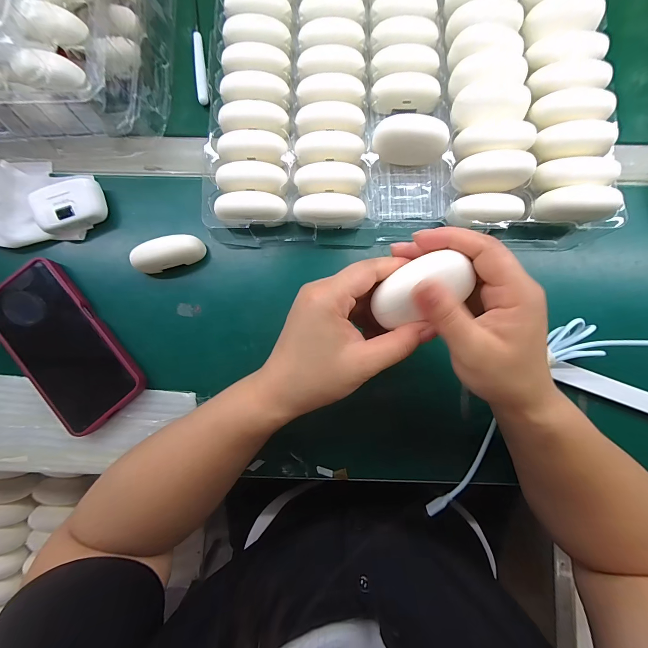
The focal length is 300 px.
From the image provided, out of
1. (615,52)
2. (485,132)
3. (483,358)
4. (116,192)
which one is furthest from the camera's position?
(615,52)

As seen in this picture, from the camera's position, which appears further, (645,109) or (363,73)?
(645,109)

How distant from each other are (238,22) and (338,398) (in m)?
0.374

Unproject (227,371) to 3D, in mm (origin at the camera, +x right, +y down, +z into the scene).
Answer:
(-95, 46, 292)

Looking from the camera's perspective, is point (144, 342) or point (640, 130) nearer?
point (144, 342)

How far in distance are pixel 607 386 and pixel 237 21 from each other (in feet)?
1.656

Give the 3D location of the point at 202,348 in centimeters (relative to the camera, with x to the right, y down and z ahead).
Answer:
(-11.9, 2.4, 29.4)

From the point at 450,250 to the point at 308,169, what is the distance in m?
0.168

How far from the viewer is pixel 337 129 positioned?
0.955 feet

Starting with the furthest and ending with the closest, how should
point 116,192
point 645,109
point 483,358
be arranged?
1. point 645,109
2. point 116,192
3. point 483,358

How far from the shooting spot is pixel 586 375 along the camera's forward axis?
0.283 meters

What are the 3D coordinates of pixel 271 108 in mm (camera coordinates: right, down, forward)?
(-51, -206, 286)

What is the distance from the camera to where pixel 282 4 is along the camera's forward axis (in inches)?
11.90

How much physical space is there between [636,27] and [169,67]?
0.600m

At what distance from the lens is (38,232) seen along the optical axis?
29.2 centimetres

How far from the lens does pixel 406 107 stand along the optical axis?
0.300 metres

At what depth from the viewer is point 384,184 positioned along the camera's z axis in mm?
304

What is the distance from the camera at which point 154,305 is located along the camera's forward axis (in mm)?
297

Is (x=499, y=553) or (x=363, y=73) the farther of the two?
(x=499, y=553)

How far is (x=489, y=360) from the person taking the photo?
0.176 m

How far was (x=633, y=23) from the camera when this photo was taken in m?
0.408

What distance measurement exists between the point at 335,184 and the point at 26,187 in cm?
30.7

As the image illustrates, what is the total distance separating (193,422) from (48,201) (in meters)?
0.254
